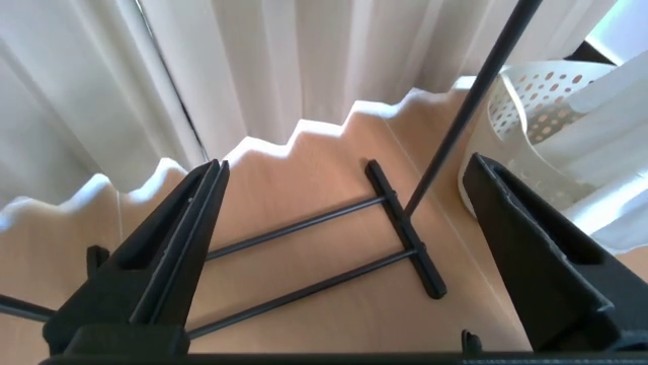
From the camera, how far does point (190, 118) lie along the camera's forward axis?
2.521 feet

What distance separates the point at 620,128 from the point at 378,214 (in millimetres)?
536

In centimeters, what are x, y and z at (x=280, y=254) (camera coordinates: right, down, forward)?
(-10.2, 18.7, 85.1)

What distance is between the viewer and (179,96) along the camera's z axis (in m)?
0.711

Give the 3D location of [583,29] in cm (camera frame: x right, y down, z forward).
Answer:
(92.9, -53.6, 115.7)

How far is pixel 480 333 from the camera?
76.7cm

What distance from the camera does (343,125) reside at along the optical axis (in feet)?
3.568

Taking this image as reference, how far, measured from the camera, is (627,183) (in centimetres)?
52.1

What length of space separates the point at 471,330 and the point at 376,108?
0.704m

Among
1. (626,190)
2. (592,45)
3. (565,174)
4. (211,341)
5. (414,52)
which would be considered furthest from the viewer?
(592,45)

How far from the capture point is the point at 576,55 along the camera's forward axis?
1259mm

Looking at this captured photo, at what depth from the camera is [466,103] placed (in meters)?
0.499

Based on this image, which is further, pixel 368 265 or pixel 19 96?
pixel 368 265

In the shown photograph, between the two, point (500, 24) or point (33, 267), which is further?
point (500, 24)

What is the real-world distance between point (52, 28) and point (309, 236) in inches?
26.29

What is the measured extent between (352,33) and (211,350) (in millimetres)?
790

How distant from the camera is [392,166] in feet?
3.302

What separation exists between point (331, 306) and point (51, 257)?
714 mm

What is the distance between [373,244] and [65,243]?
79.6 cm

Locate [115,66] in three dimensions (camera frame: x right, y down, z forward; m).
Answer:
(-0.409, -0.231, 0.657)

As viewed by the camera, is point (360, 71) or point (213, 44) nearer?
point (213, 44)

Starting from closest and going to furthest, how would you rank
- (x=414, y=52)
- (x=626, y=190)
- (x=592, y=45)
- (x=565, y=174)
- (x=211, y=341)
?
(x=626, y=190) → (x=565, y=174) → (x=211, y=341) → (x=414, y=52) → (x=592, y=45)

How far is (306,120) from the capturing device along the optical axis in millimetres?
1043
